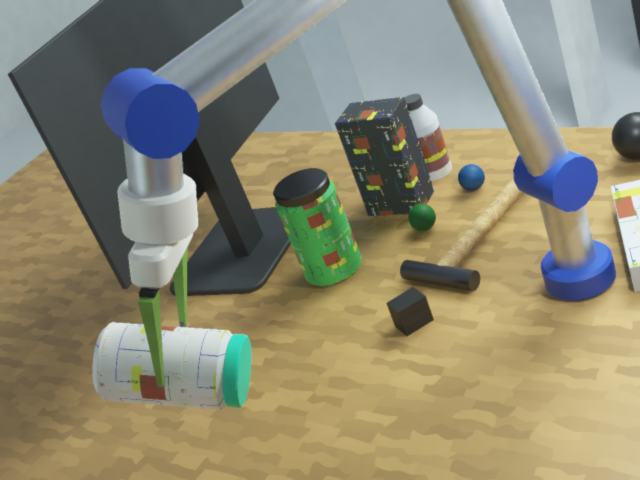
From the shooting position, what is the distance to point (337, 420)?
1167mm

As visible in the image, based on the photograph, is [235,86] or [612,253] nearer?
[612,253]

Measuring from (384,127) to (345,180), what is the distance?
0.25m

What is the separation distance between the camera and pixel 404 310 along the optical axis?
1.24 m

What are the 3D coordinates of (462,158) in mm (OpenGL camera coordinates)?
(225, 129, -1586)

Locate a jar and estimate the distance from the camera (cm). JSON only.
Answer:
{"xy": [186, 364], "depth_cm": 96.4}

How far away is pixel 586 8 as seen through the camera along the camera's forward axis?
9.760 ft

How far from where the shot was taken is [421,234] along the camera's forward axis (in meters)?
1.44

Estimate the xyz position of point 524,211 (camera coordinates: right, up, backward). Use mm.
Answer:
(285, 40, -1401)

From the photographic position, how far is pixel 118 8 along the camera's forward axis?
1.34 metres

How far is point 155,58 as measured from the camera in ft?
4.59

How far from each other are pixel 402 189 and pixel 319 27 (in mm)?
1920

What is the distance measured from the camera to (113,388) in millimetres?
978

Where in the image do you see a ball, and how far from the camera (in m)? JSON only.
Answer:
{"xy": [422, 217], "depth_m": 1.419}

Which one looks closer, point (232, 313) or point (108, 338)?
point (108, 338)

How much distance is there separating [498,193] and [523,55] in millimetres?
431

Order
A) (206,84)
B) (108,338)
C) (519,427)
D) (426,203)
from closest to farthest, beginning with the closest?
1. (206,84)
2. (108,338)
3. (519,427)
4. (426,203)

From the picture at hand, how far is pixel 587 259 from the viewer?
119.0 centimetres

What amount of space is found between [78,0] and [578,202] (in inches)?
180.30
